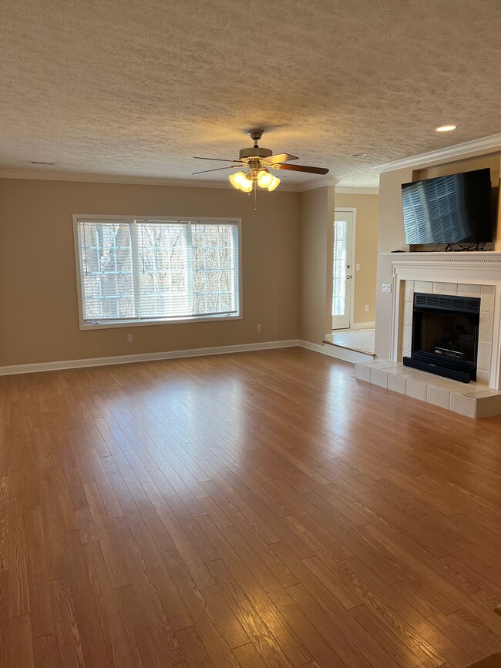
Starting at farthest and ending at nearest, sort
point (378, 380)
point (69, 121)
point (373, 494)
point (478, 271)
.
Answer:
point (378, 380) → point (478, 271) → point (69, 121) → point (373, 494)

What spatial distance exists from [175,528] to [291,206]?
6.23m

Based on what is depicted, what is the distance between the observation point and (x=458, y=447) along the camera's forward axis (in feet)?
12.7

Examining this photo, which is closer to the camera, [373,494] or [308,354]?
[373,494]

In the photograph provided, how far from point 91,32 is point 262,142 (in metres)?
2.59

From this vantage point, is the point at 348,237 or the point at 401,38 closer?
the point at 401,38

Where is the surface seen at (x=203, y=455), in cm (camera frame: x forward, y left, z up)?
(373, 37, -97)

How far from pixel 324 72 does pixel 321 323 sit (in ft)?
16.7

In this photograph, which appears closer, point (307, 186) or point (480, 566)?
point (480, 566)

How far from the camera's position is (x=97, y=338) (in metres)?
6.83

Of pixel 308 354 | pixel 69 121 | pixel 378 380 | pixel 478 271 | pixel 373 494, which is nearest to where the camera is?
pixel 373 494

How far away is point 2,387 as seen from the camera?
5.77 m

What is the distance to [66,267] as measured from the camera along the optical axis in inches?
256

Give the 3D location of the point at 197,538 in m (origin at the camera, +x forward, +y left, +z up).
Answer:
(2.63, 0.30, -1.16)

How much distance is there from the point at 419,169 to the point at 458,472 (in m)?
3.70

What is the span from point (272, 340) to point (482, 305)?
12.7 ft

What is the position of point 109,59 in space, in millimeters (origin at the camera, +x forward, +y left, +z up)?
(2627, 792, 1545)

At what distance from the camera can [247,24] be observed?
2.23 meters

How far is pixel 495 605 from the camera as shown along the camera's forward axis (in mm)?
2100

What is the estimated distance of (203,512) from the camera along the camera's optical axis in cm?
290

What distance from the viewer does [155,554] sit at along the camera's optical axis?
250cm

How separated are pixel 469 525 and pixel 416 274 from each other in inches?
137

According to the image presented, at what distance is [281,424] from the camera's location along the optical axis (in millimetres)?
4434
